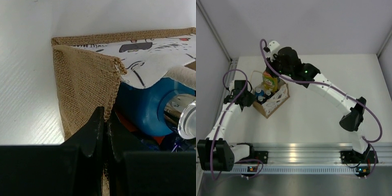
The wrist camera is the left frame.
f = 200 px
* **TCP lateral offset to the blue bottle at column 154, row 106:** 3 cm right
